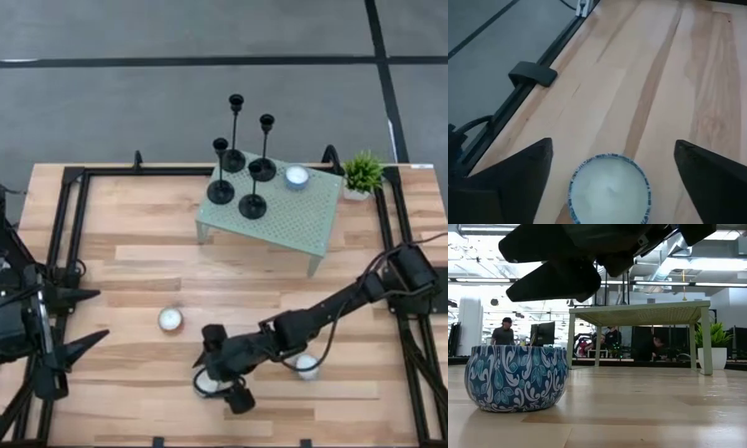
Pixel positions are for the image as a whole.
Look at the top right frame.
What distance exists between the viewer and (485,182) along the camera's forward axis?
0.060 m

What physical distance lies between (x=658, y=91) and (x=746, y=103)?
0.094 meters

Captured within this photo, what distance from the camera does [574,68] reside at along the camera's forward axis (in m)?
0.271

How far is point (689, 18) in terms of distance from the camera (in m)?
0.322

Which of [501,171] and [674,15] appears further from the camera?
[674,15]

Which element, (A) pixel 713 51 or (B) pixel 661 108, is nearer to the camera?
(B) pixel 661 108

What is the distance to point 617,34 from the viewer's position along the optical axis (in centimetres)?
30.9

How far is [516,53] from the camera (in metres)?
0.300

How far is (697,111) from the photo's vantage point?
0.221m

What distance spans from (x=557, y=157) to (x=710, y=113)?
16.9 cm

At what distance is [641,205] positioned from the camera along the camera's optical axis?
6.68 inches

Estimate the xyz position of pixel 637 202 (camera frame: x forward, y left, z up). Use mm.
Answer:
(172, -34, -77)

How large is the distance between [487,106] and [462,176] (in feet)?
0.293

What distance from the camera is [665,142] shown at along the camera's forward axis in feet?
0.665

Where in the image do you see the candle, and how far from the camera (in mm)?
(609, 186), 181 mm

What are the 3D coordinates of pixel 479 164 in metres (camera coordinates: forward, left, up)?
(0.200, 0.118, -0.052)

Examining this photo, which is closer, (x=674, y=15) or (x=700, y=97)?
(x=700, y=97)

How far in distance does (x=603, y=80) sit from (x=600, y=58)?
42 millimetres
